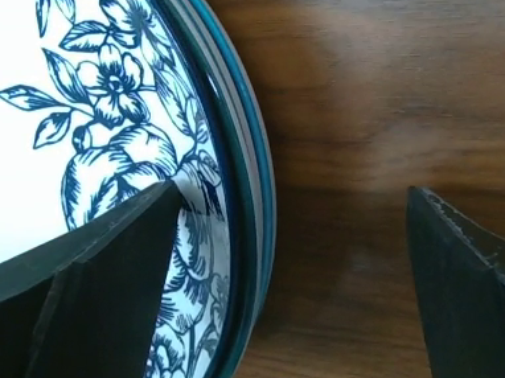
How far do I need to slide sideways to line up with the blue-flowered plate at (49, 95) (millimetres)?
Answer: left by 73 millimetres
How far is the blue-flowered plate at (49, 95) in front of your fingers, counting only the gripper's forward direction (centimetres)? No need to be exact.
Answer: 3 centimetres
